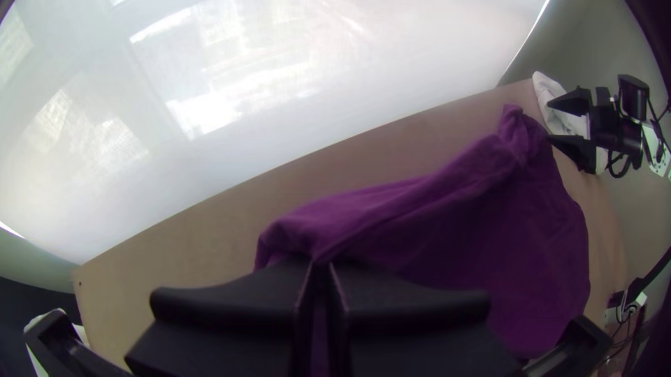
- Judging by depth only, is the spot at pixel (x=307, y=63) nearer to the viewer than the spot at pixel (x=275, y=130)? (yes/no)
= Yes
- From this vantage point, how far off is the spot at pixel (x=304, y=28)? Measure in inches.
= 14.6
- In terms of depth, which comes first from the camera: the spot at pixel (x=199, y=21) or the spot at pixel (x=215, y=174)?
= spot at pixel (x=199, y=21)
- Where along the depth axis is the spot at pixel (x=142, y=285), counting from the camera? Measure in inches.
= 8.8
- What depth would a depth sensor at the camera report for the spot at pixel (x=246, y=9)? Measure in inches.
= 11.2
